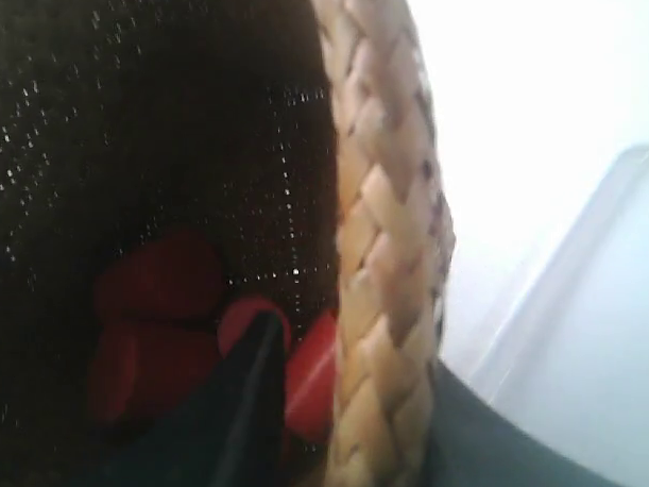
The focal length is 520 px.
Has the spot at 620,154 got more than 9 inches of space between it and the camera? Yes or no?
Yes
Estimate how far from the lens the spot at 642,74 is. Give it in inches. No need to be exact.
17
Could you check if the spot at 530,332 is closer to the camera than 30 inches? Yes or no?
Yes
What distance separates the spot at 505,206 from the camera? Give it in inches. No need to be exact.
16
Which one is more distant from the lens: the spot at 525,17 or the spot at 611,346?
spot at 525,17
